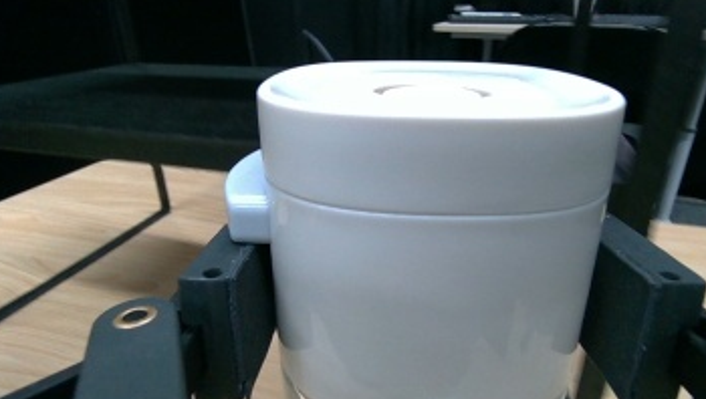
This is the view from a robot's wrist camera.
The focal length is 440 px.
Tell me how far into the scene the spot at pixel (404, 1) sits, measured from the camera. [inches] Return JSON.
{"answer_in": 68.2}
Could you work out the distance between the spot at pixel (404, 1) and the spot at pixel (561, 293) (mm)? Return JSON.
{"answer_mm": 1857}
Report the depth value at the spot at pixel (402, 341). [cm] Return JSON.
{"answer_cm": 6.9}
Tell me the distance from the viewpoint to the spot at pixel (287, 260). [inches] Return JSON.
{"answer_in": 3.0}
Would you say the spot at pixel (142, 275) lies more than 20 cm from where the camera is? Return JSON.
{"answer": true}
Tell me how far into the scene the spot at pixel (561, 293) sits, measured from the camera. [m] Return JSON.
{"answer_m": 0.070}
